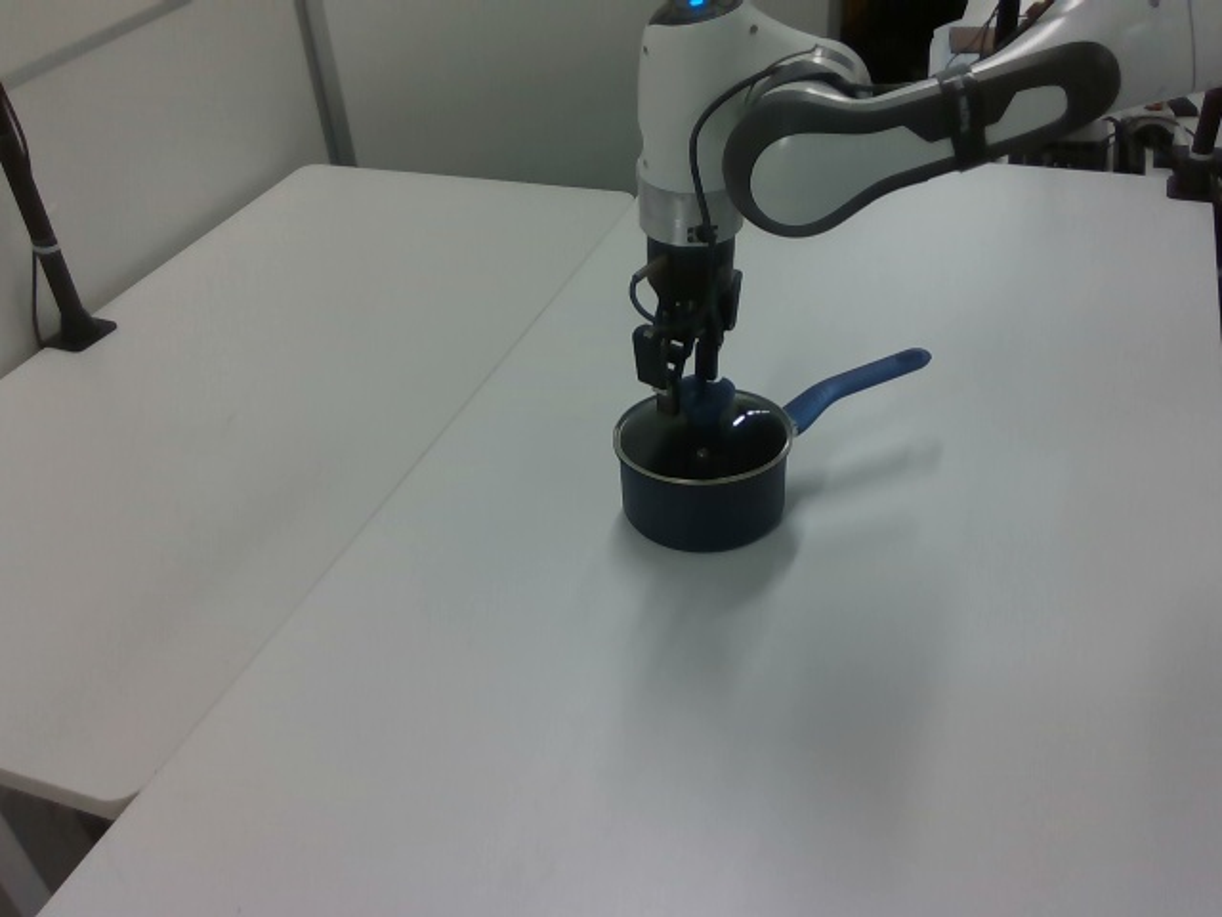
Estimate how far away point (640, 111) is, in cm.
89.1
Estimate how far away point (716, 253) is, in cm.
94.7
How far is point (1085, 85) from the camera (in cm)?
74.6
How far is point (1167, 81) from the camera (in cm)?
76.8
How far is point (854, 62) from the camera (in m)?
0.860
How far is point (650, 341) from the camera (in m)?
0.971
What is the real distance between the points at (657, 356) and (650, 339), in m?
0.017
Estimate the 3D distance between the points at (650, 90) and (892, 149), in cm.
19.5
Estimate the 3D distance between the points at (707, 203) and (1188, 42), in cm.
34.3
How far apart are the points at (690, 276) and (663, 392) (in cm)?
12.0
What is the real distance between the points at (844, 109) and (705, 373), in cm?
36.0
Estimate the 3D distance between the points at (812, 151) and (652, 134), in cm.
15.9
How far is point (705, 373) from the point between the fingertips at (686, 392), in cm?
3.1
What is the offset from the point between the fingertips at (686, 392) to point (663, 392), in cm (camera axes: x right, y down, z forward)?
-2.3, 0.3, -4.6
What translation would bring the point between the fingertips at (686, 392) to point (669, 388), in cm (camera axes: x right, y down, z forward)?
-1.8, -0.1, -4.9
